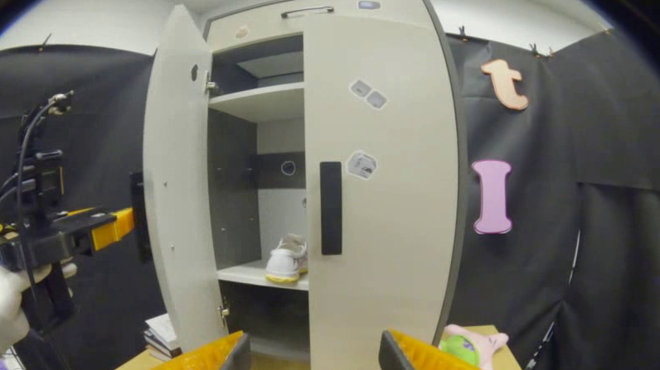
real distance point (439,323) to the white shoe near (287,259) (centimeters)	34.9
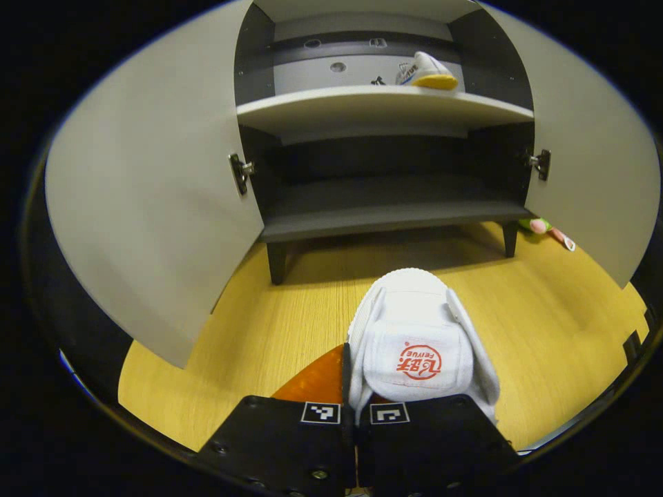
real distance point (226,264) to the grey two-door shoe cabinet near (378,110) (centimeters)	32.0
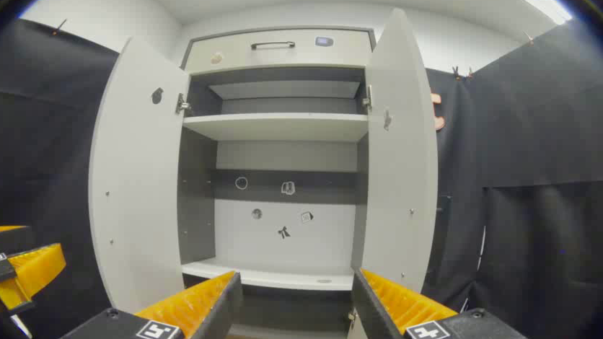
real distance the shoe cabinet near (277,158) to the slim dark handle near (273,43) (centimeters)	42.5
